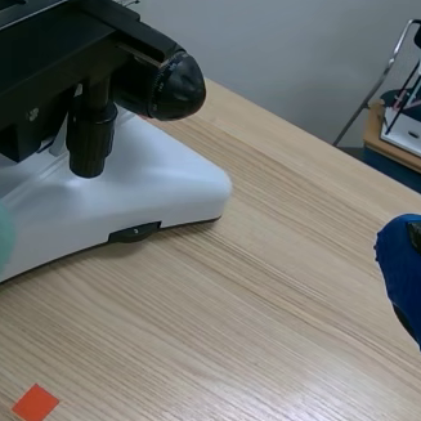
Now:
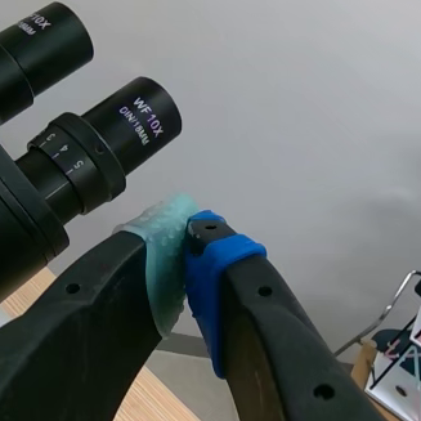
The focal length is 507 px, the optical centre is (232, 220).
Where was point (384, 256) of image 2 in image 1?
[378, 23]
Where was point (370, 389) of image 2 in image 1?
[385, 134]
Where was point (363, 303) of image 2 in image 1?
[362, 78]
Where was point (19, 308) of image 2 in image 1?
hidden
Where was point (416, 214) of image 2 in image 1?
out of view
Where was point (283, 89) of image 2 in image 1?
out of view
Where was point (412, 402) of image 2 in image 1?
out of view
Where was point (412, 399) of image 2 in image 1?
out of view
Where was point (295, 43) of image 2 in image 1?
out of view
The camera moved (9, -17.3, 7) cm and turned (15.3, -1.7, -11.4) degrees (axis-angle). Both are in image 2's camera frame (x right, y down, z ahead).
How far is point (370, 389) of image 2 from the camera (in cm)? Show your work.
Match in image 1: (385, 134)
Lens distortion: small
Corrected for the turn = (385, 134) rotated by (-15.3, 1.7, 11.4) degrees = (402, 303)
Parallax in y = 303 - 389 = -86 px
Pixels from centre = 303 - 220 = 83 px
Depth = (focal length * move down - pixels from centre * move ahead) / parallax = (507 * (-17.3) - 83 * 7) / (-86) = (-8771.1 - 581) / (-86) = -9352.1 / (-86) = 108.7 cm
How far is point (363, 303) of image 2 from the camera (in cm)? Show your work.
Match in image 1: (362, 78)
Lens distortion: small
Corrected for the turn = (362, 78) rotated by (-15.3, 1.7, 11.4) degrees = (386, 244)
Parallax in y = 244 - 303 = -59 px
Pixels from centre = 244 - 220 = 24 px
Depth = (focal length * move down - pixels from centre * move ahead) / parallax = (507 * (-17.3) - 24 * 7) / (-59) = (-8771.1 - 168) / (-59) = -8939.1 / (-59) = 151.5 cm
